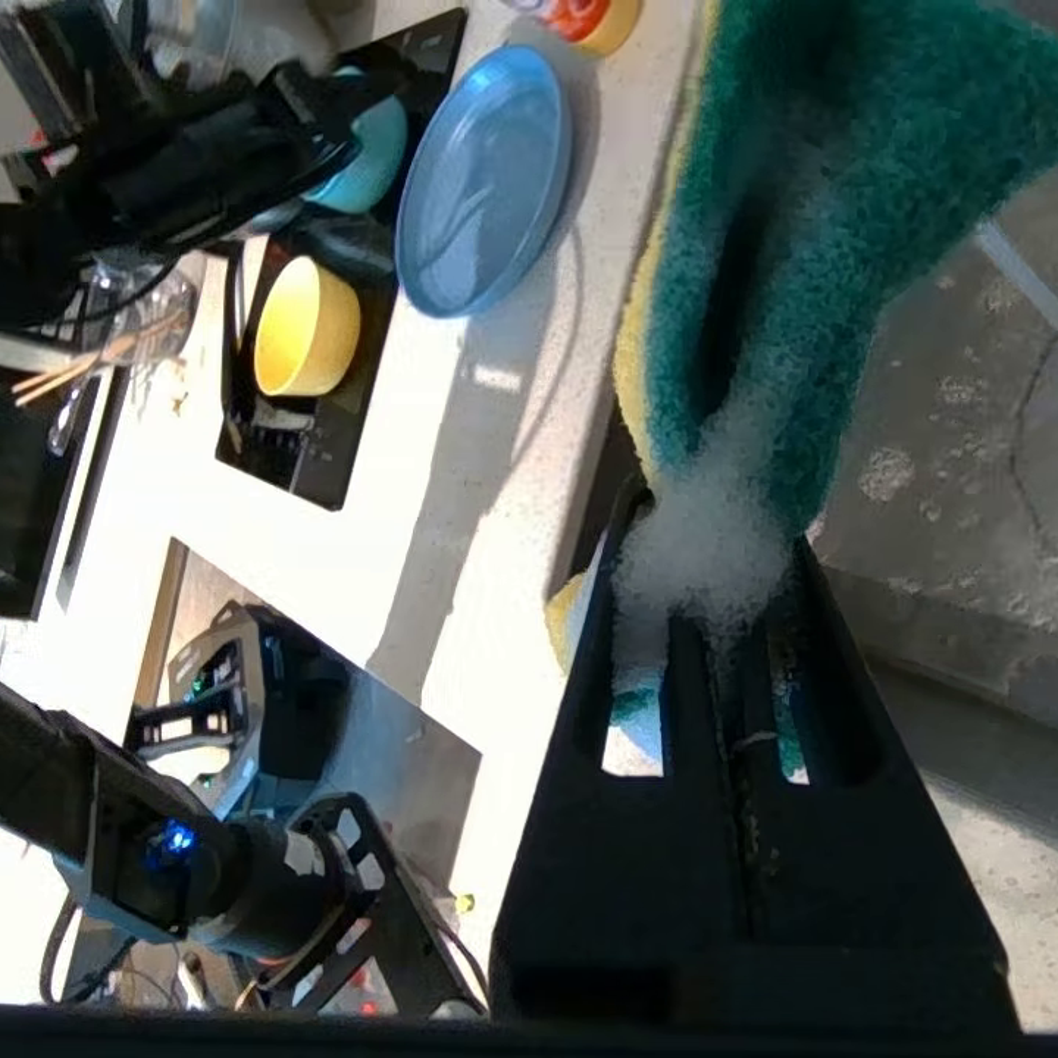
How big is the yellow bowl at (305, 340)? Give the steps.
Actual span ≈ 11.0 cm
Endpoints: (293, 396), (323, 268)
Span in pixels = √((323 − 293)² + (396 − 268)²) = 131 px
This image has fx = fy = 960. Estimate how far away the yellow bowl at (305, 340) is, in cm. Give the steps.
Distance from the camera = focal length × actual span / span in pixels = 960 × 11.0 / 131 = 80.6 cm
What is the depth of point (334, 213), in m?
0.89
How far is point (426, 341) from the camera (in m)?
0.75
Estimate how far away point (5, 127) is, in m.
1.45
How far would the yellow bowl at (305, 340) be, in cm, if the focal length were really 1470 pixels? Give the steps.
Distance from the camera = focal length × actual span / span in pixels = 1470 × 11.0 / 131 = 123.4 cm
